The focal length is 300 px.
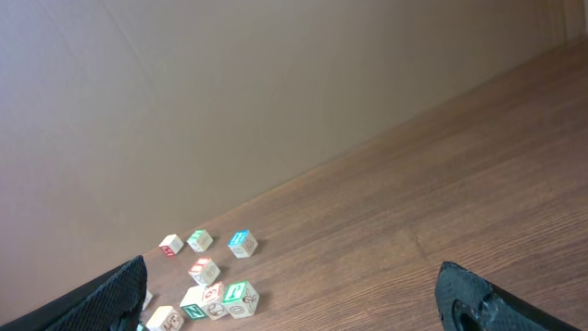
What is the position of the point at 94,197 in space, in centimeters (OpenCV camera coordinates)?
(-43.2, 7.0, 64.3)

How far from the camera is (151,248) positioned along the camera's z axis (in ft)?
2.302

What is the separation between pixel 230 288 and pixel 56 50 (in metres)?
0.520

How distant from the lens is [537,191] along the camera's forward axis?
1.026 ft

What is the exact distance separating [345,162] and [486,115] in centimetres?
24.7

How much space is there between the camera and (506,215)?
0.306 metres

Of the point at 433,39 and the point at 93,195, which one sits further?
the point at 93,195

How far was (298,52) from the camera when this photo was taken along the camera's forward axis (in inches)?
21.83

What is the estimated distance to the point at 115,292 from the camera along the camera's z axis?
7.8 cm

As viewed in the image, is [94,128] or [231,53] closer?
[231,53]

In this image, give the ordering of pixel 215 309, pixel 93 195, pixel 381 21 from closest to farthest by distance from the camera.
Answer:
pixel 215 309, pixel 381 21, pixel 93 195

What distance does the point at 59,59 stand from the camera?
1.752 ft

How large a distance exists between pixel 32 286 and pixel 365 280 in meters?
0.842

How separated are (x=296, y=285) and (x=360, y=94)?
38.5 cm

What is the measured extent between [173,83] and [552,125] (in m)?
0.597

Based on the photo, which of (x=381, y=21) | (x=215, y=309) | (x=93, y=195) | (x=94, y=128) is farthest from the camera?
(x=93, y=195)

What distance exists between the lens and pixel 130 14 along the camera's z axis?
1.685 feet

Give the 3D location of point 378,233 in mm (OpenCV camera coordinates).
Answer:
(106, 85, 377)

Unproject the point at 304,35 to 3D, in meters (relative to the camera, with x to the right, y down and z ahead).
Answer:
(0.019, -0.236, 0.544)

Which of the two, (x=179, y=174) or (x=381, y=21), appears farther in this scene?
(x=179, y=174)

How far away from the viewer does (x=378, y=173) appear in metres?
0.495

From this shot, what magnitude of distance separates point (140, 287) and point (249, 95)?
51.8 centimetres

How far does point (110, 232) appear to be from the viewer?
26.70 inches
